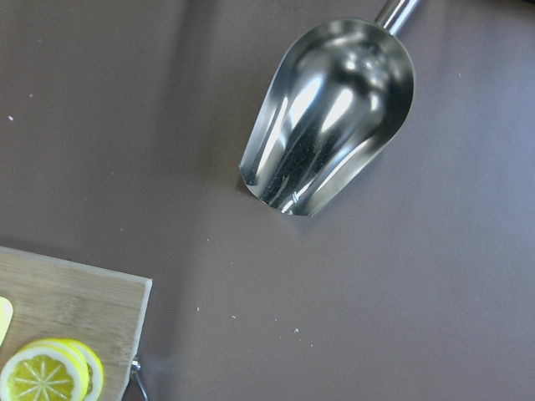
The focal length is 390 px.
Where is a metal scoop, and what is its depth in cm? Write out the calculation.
Position in the image: (338, 99)
Endpoints: (285, 212), (377, 15)
Size in pixels = sqrt((377 - 285)^2 + (212 - 15)^2) = 217 px
True size ≈ 15.5 cm
Depth = focal length * true size / size in pixels = 390 * 15.5 / 217 = 27.9 cm
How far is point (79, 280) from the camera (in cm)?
29.3
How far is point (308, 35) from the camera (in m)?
0.27
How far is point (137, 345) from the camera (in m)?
0.30
